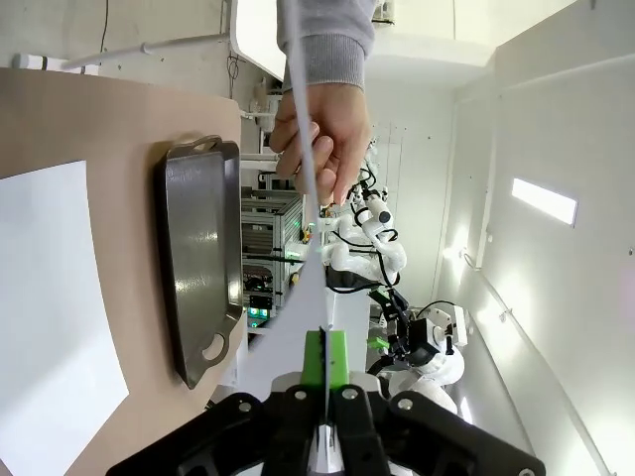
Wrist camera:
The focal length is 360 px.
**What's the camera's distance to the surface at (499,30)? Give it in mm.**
3665

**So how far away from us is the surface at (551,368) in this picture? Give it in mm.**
2174

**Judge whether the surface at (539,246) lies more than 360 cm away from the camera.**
No

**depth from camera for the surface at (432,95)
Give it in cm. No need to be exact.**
492

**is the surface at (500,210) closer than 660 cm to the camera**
Yes

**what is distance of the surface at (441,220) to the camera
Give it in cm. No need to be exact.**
546

